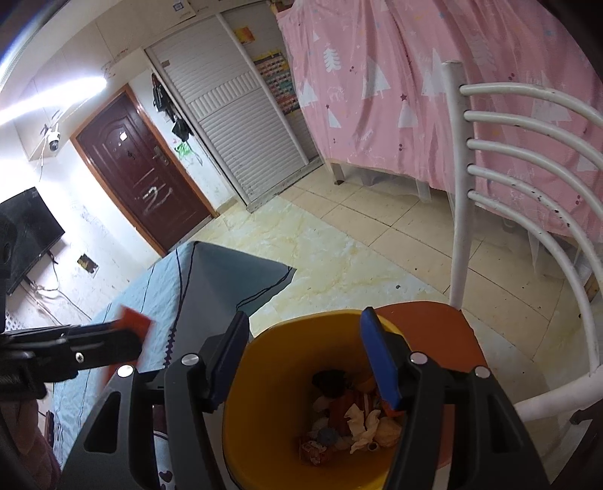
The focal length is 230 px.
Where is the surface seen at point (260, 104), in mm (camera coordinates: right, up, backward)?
(-385, 1403, -1772)

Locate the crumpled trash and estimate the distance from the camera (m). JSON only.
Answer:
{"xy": [358, 422], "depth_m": 0.294}

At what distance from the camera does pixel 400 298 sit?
0.932m

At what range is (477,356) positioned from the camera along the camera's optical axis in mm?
301

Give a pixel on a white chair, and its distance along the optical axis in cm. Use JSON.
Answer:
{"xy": [458, 189], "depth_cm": 26.1}

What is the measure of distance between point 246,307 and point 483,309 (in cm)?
87.8

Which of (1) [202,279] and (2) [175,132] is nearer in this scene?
(1) [202,279]

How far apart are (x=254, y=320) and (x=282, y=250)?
0.534 metres

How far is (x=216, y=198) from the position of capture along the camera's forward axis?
2.573 m

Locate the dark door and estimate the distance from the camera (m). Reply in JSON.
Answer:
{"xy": [143, 170], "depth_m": 2.013}

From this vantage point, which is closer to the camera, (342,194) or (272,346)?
(272,346)

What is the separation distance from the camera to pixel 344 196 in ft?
5.514

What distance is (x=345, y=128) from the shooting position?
1.282 metres

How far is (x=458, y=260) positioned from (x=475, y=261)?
74.0 cm

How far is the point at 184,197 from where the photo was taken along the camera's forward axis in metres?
2.389

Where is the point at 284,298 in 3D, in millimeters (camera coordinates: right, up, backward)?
(-100, -223, -1246)

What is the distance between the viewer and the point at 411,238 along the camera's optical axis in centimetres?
112.9

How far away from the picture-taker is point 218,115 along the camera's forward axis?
165.1cm

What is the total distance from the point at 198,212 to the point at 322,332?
267.0 cm
